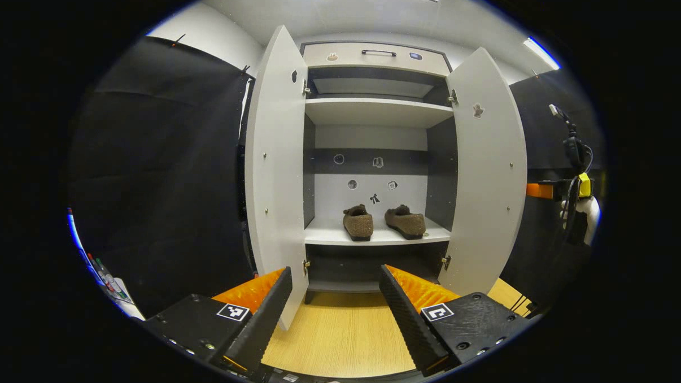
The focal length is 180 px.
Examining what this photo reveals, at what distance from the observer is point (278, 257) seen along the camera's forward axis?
31.5cm

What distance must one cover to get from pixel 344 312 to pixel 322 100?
0.799 meters

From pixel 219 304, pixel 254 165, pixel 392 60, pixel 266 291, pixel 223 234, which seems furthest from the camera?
pixel 223 234

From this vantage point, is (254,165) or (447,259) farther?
(447,259)

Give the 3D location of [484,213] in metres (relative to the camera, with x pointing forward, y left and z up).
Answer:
(0.331, -0.349, -0.062)

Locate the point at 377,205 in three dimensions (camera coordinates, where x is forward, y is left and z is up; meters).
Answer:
(0.742, -0.155, -0.066)

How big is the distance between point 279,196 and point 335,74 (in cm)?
50.4

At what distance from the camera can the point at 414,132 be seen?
690 millimetres

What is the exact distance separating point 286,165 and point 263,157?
3.95 inches

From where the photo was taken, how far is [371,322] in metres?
0.469

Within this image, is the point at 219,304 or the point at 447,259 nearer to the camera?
the point at 219,304

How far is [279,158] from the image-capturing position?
0.316 metres

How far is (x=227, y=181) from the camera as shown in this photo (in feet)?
3.299

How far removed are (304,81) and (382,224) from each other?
1.954 feet

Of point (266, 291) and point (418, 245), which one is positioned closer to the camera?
point (266, 291)

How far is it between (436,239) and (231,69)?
5.298 ft

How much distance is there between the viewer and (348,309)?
54.3 cm

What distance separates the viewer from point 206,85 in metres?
0.674

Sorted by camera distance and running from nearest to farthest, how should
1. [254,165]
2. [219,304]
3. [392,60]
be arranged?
1. [219,304]
2. [254,165]
3. [392,60]

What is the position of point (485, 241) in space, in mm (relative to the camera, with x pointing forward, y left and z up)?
(311, -347, -136)

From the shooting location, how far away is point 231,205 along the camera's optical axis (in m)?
1.035

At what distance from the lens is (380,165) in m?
0.717

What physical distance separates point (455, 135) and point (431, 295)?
1.804 ft
